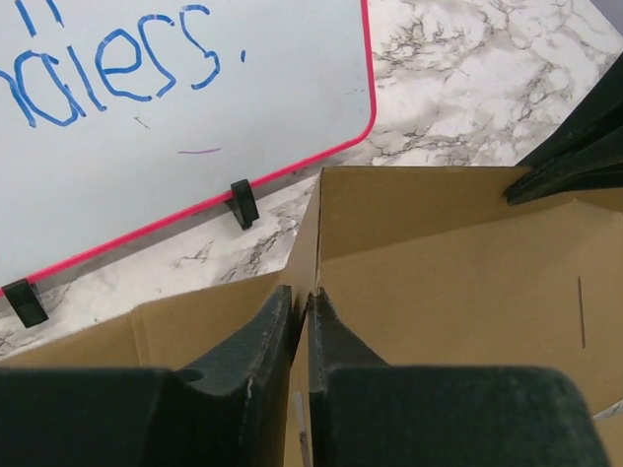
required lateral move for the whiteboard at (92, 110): left
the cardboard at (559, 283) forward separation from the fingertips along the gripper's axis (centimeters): 8
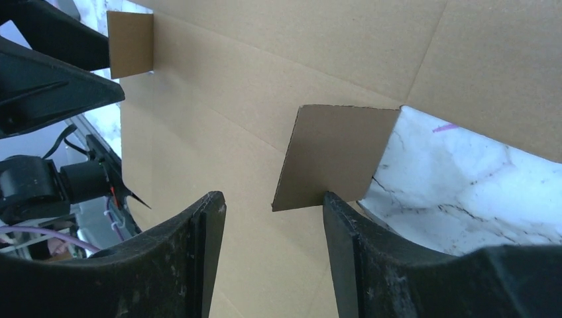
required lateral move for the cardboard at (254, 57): left
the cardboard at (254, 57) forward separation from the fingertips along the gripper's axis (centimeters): 10
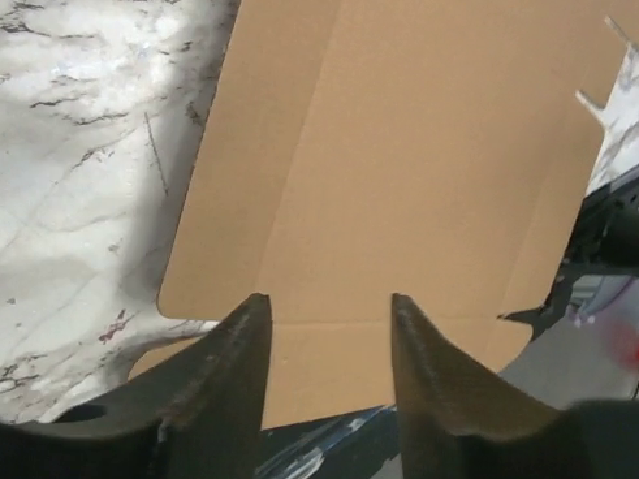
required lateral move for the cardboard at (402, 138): right
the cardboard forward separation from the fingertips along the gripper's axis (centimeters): 15
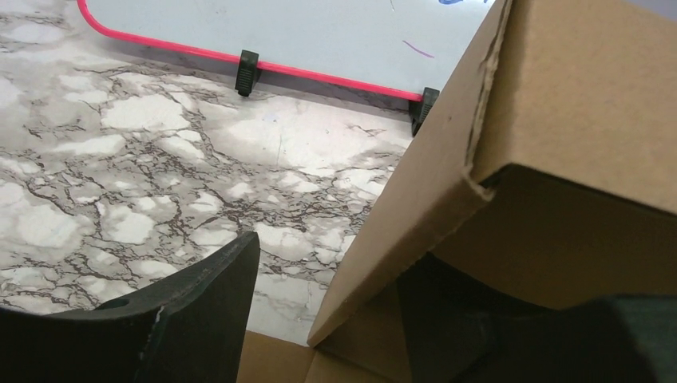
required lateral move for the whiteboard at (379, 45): right
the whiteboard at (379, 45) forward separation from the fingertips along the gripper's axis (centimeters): 19
